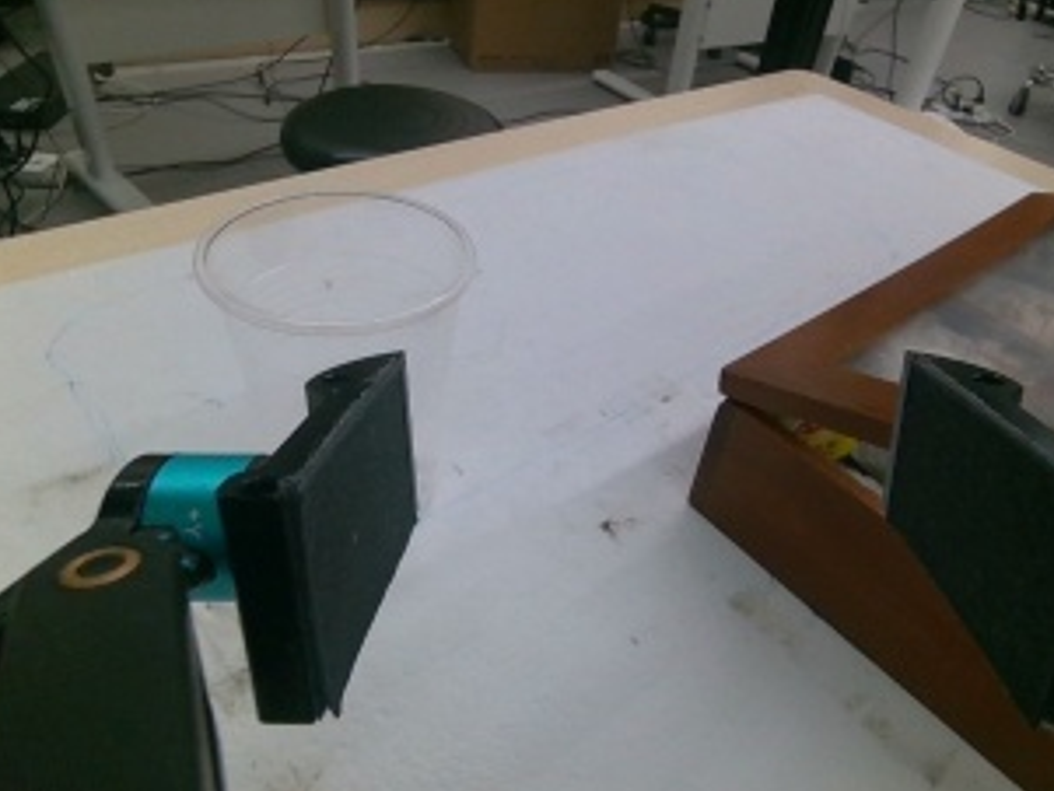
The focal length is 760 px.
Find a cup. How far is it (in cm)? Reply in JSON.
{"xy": [334, 271], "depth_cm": 22.8}
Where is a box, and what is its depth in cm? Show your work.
Position in the image: (537, 19)
Opposite edges: (456, 22), (618, 22)
Size in pixels = 618 - 456 = 162 px
Real size: about 55.4 cm
Depth = focal length * real size / size in pixels = 760 * 55.4 / 162 = 259.9 cm
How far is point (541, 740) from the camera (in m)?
0.203
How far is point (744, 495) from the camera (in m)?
0.251
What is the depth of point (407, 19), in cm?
255.7
